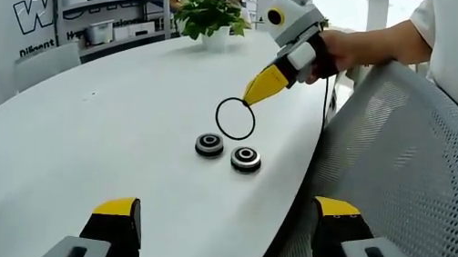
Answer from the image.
Operator: how wide would u say the small metal wheel at pixel [208, 143] is
Measure in mm.
Robot: about 40 millimeters
